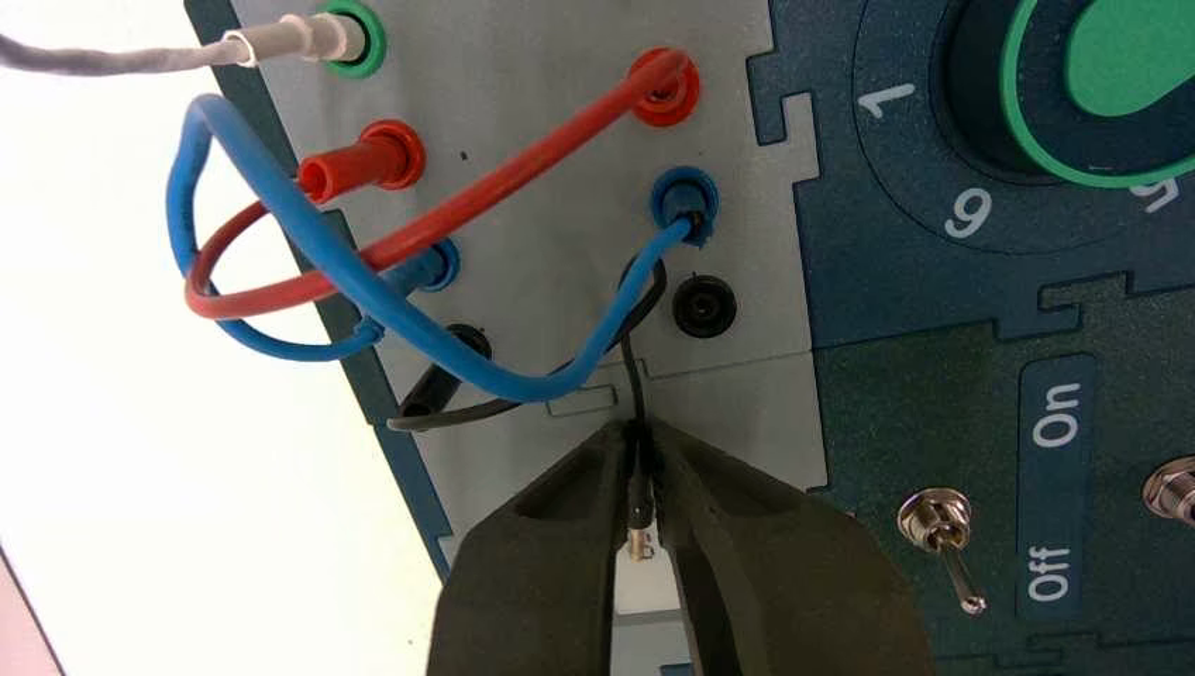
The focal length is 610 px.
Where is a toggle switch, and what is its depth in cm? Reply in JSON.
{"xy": [940, 523], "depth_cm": 14.1}
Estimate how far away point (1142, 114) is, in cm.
9.1
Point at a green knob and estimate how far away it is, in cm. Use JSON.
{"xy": [1115, 71], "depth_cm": 8.9}
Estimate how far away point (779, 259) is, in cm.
12.6
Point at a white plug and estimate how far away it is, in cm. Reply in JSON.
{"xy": [303, 38], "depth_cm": 9.8}
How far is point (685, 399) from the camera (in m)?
0.142
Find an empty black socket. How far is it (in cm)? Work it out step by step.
Position in the image: (703, 306)
Endpoints: (672, 307), (736, 307)
Span in the image = 736 − 672 = 64 px
Physical span ≈ 1.3 cm
Distance = focal length × physical span ÷ span in the image = 610 × 1.3 ÷ 64 = 12.4 cm
